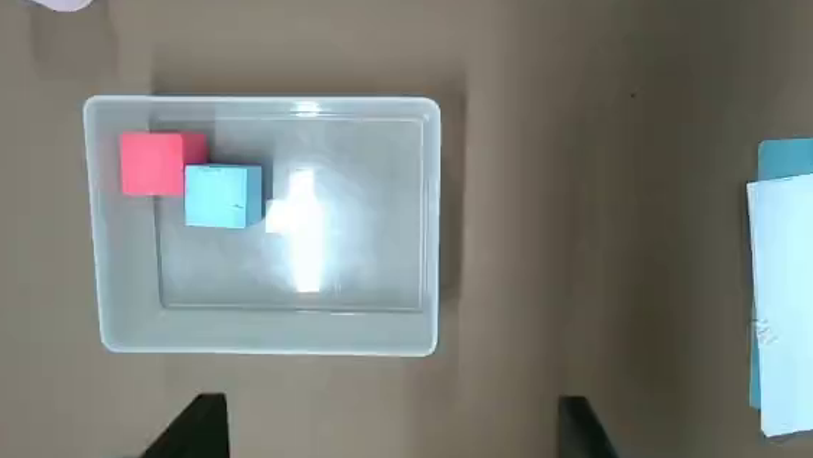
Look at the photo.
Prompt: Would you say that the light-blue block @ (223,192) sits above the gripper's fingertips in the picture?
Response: yes

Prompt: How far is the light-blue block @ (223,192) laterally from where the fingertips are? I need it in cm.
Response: left by 19.8

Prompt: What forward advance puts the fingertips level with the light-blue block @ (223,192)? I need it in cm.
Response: 39.7

